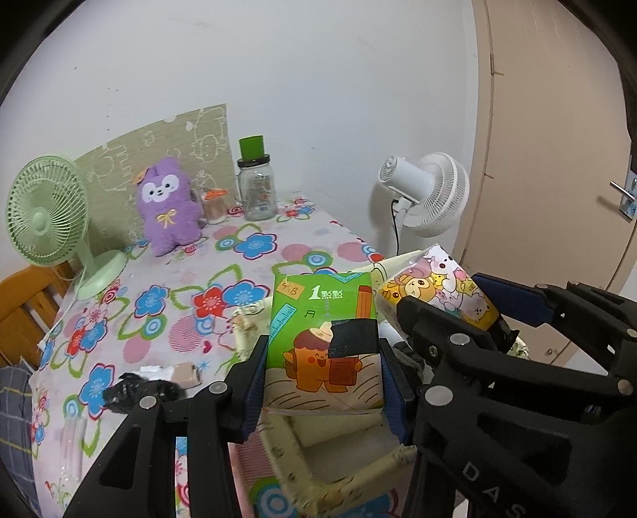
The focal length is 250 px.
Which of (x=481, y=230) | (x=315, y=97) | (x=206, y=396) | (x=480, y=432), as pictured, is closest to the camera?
(x=480, y=432)

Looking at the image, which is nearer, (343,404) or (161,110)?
(343,404)

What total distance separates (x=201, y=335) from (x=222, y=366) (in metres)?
0.061

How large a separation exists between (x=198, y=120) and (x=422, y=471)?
2.202ft

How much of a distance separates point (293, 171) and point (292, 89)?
24.2 cm

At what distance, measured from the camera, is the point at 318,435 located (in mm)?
179

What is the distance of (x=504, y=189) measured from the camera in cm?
81.3

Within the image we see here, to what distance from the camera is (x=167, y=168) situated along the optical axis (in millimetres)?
441

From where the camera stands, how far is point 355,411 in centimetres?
8.9

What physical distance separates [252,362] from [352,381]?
0.138ft

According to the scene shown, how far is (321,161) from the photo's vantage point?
0.668 m

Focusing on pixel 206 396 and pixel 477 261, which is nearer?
pixel 206 396

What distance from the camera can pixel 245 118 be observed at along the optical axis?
0.499 metres

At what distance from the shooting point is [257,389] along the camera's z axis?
0.084 metres

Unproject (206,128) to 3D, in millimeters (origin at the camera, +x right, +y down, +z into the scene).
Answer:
(-281, -365, 468)

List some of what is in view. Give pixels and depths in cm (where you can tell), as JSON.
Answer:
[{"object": "floral tabletop", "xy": [167, 303], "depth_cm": 33.7}, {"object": "beige door", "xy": [557, 159]}]

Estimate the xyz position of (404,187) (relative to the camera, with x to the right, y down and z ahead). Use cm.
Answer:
(24.3, -26.4, 65.2)

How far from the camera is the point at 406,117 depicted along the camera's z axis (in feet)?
2.266
